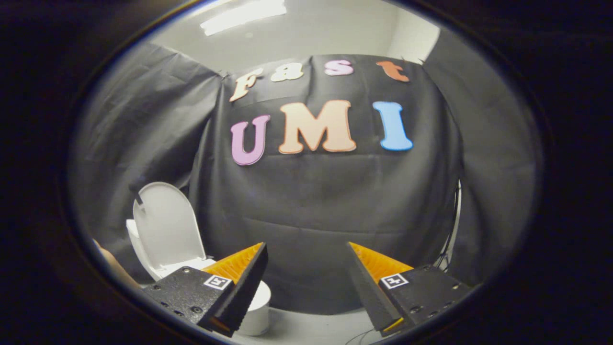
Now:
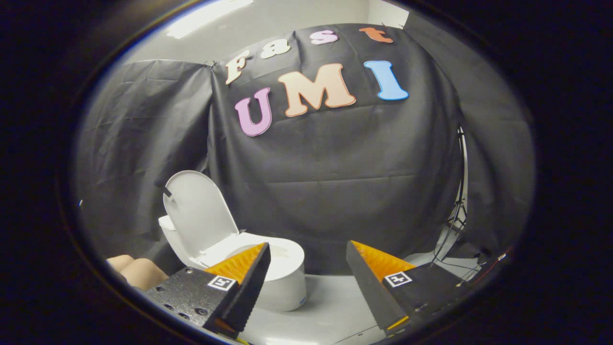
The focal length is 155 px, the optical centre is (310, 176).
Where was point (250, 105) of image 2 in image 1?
[246, 130]
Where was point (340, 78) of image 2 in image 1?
[345, 118]
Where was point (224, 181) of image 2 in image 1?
[201, 204]
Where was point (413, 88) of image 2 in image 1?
[418, 137]
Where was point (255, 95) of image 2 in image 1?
[254, 120]
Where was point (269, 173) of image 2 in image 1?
[248, 208]
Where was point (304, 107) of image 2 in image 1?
[300, 146]
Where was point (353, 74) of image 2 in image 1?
[359, 115]
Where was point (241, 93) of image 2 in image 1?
[241, 115]
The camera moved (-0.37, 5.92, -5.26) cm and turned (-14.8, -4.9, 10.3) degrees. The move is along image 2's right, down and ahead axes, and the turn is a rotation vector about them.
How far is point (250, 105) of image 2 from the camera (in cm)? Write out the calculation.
In image 1: (246, 130)
Lens distortion: too large to triangulate
Estimated depth ≈ 80.1 cm
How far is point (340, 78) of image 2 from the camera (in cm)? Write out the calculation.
In image 1: (345, 118)
Lens distortion: too large to triangulate
Estimated depth ≈ 60.3 cm
